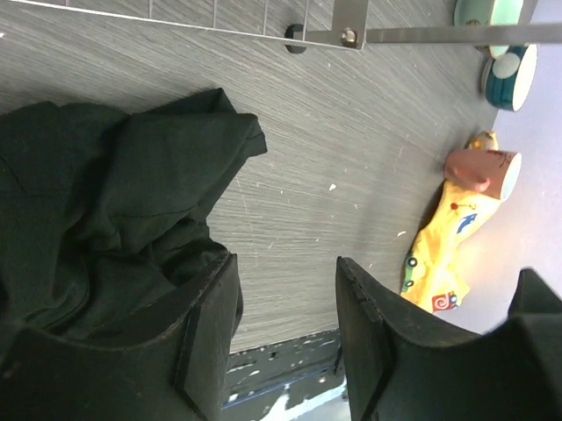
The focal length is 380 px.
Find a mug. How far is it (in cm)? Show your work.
Pixel: (481, 170)
Edges: (447, 159), (516, 178)
Size in the image = sqrt((516 - 447)**2 + (178 - 159)**2) = 72 px
True size ~ 11.4 cm
Distance from the camera = focal length * true size / size in the image = 380 * 11.4 / 72 = 60.2 cm
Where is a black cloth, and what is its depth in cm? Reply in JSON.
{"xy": [70, 190], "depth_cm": 16.6}
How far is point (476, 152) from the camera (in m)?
0.630
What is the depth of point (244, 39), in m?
0.286
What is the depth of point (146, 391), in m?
0.056
